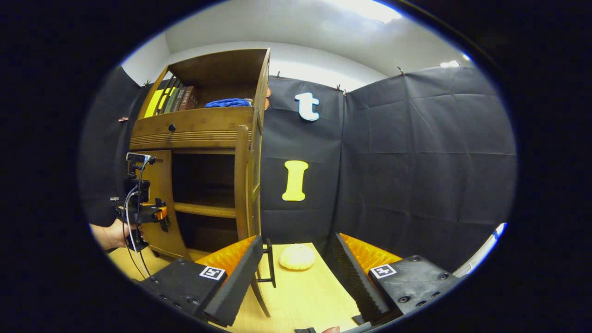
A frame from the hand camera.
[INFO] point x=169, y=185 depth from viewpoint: 35 cm
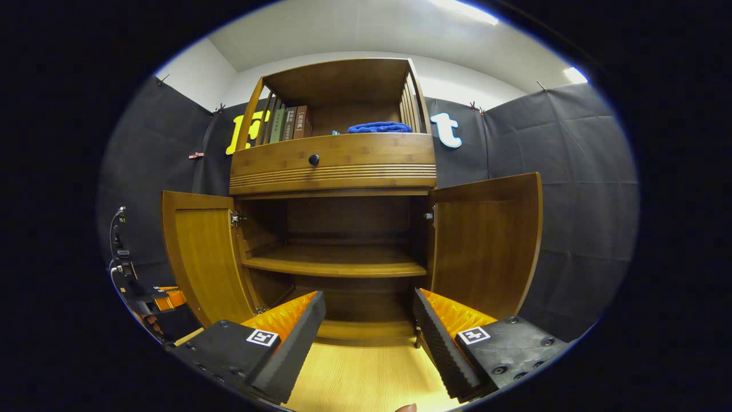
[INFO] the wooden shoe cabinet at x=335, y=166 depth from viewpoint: 41 cm
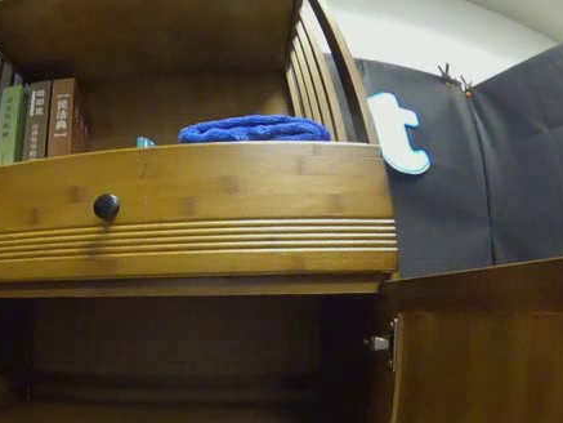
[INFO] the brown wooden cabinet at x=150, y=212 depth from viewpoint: 38 cm
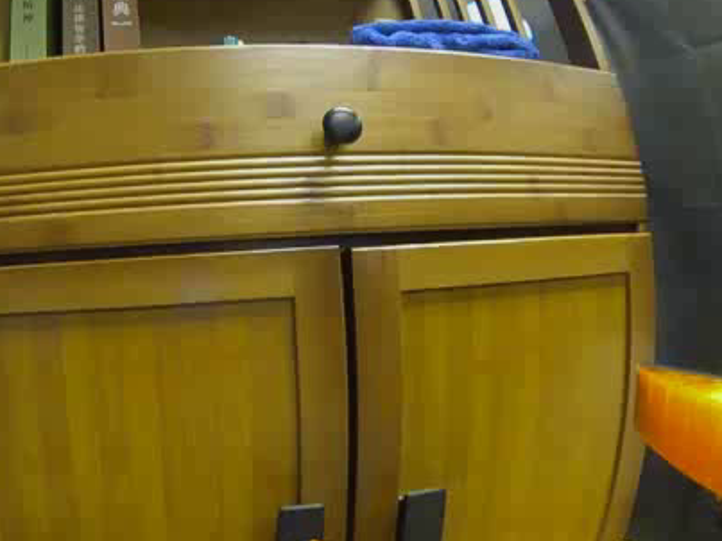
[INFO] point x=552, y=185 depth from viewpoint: 42 cm
